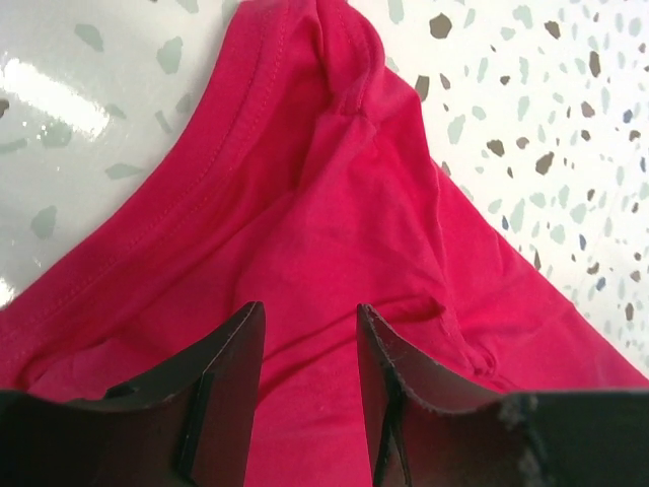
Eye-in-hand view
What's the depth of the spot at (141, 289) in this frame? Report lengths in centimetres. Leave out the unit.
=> 17.4
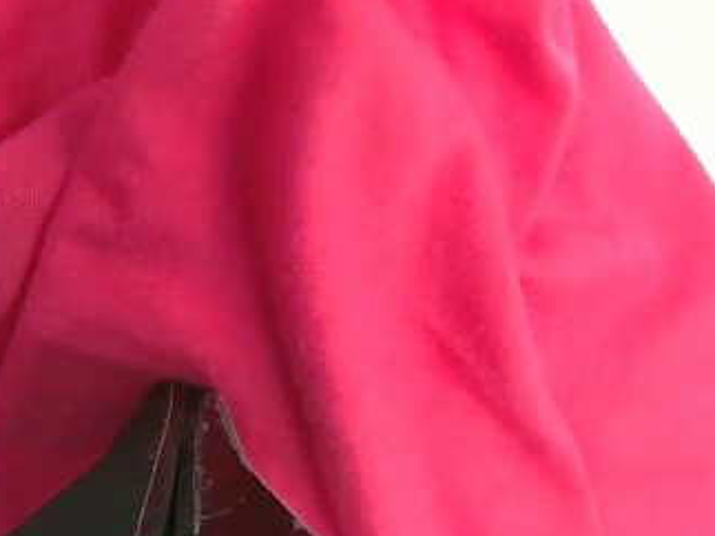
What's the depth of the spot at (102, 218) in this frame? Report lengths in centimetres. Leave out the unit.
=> 12.2
